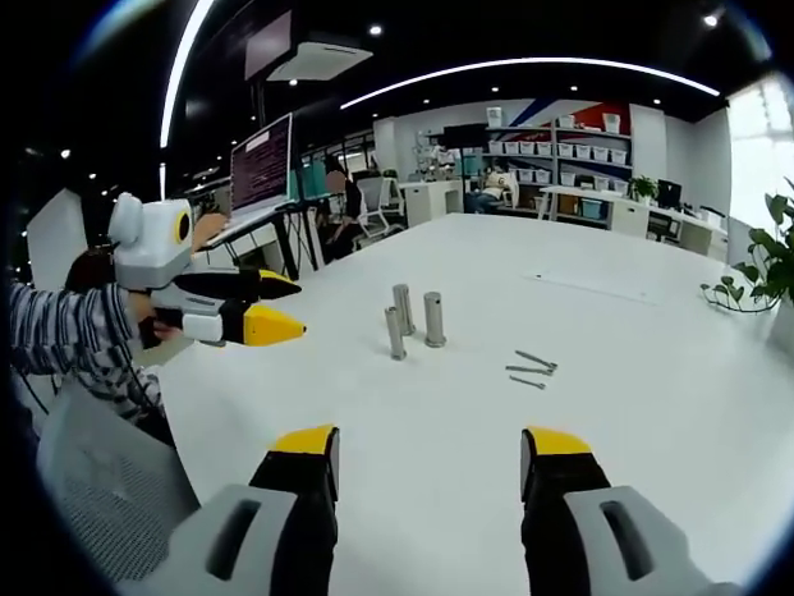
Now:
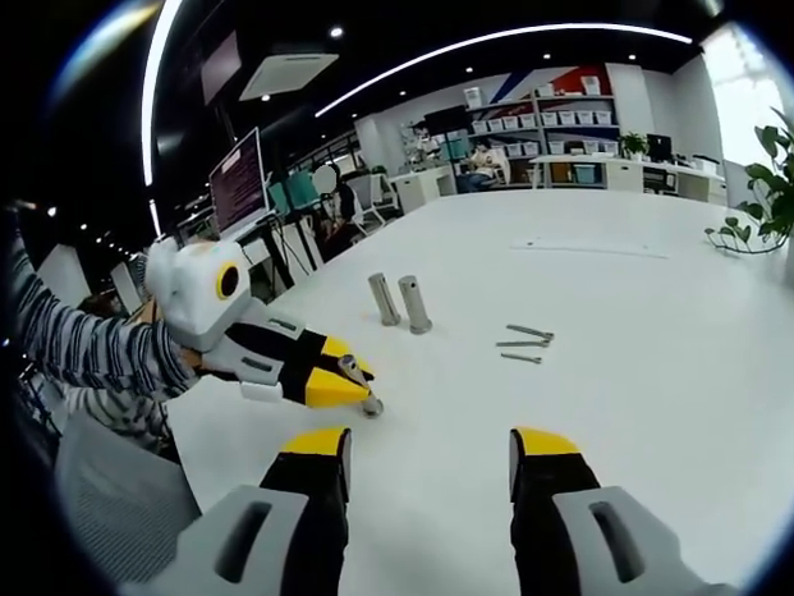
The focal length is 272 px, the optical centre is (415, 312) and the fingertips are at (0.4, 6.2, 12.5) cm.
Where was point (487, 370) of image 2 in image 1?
[495, 390]
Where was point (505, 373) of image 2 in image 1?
[511, 395]
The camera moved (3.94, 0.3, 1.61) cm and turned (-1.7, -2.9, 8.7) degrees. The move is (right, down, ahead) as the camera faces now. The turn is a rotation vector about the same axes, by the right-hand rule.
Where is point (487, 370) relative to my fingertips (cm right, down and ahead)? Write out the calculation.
Same point in image 1: (495, 390)
Lens distortion: too large to triangulate
Estimated depth ≈ 23.5 cm
Right of the camera ≈ 6.5 cm
Down from the camera ≈ 5.2 cm
From the fingertips = (right, down, depth) - fingertips = (6.5, 5.2, 23.5) - (0.4, 6.2, 12.5) = (6.1, -1.0, 11.0) cm
Is that point where the fingertips would close? no
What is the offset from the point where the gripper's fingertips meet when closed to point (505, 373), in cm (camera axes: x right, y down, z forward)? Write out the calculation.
Same point in image 1: (511, 395)
Lens distortion: too large to triangulate
Estimated depth ≈ 22.5 cm
Right of the camera ≈ 7.9 cm
Down from the camera ≈ 5.4 cm
From the fingertips = (right, down, depth) - fingertips = (7.9, 5.4, 22.5) - (0.4, 6.2, 12.5) = (7.5, -0.8, 10.0) cm
Is that point where the fingertips would close? no
